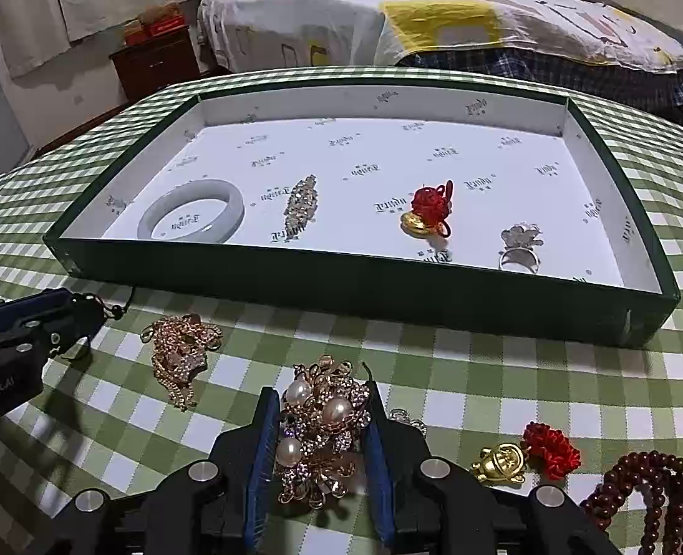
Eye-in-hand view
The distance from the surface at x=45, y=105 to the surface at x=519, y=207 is 274.5 cm.
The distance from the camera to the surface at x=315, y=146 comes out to 27.3 cm.
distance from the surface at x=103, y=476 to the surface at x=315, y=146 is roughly 24.8 cm
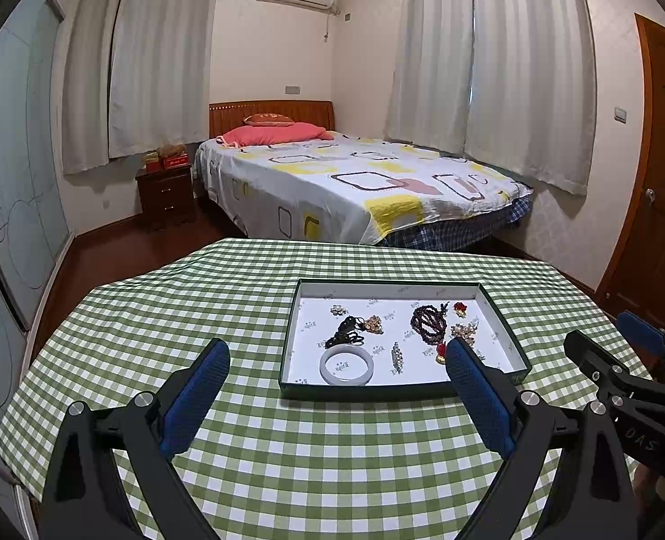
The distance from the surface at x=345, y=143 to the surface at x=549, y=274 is 181.5 cm.
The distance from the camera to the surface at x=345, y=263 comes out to 60.8 cm.
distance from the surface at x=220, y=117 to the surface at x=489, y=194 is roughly 221.2 cm
